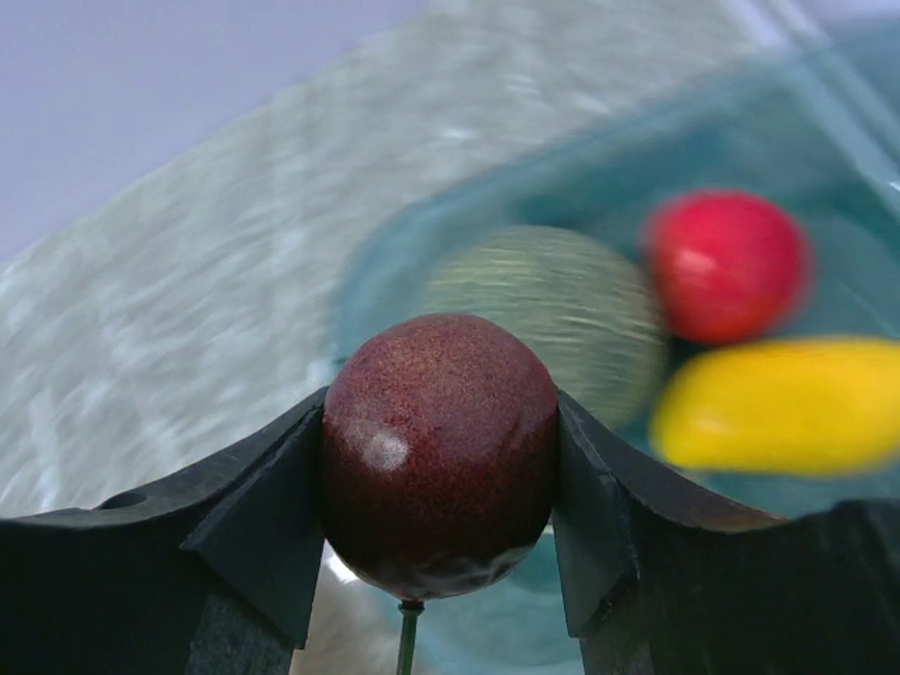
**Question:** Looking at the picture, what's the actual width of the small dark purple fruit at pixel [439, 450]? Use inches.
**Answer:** 2.4 in

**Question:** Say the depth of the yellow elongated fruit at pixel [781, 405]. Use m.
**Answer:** Roughly 0.245 m.

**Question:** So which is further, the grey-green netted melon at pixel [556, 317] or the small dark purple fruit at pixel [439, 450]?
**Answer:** The grey-green netted melon lies farther out.

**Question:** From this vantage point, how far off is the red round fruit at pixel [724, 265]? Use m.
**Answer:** Close to 0.260 m.

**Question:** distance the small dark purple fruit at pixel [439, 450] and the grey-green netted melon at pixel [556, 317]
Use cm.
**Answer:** ~13.6 cm

